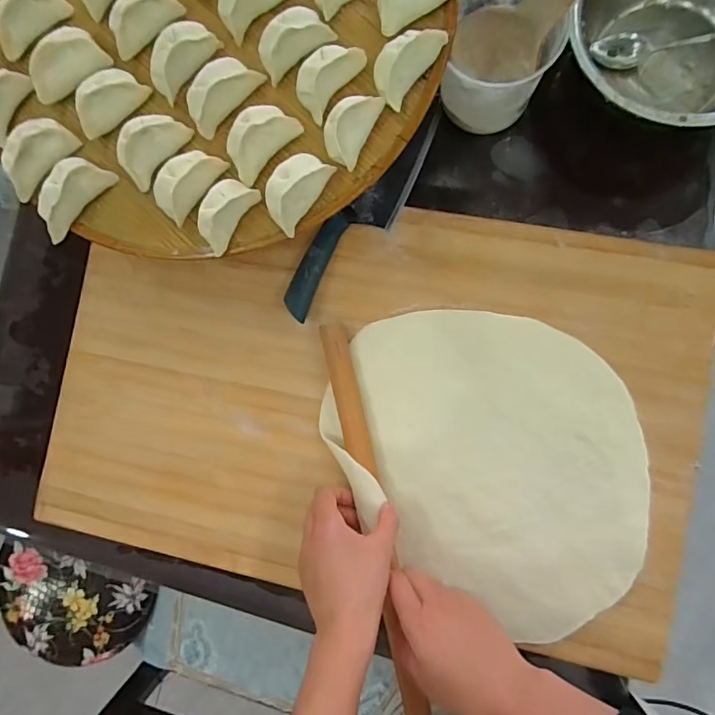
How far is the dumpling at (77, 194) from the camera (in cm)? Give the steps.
Edge pixels: (116, 174), (52, 243)
True size ≈ 8.3 cm
Apparent size = √((116 - 52)² + (243 - 174)²) = 94 px
Focal length ≈ 490 px
Depth = focal length × true size / apparent size = 490 × 8.3 / 94 = 43.3 cm
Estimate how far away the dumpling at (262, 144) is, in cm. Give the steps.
Edge pixels: (297, 120), (240, 180)
True size ≈ 7.0 cm
Apparent size = √((297 - 240)² + (180 - 120)²) = 83 px
Depth = focal length × true size / apparent size = 490 × 7.0 / 83 = 41.3 cm
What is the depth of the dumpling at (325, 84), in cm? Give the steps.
Edge pixels: (361, 49), (310, 115)
True size ≈ 6.9 cm
Apparent size = √((361 - 310)² + (115 - 49)²) = 83 px
Depth = focal length × true size / apparent size = 490 × 6.9 / 83 = 40.7 cm
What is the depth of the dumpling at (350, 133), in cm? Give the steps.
Edge pixels: (381, 97), (346, 169)
True size ≈ 6.5 cm
Apparent size = √((381 - 346)² + (169 - 97)²) = 80 px
Depth = focal length × true size / apparent size = 490 × 6.5 / 80 = 39.8 cm
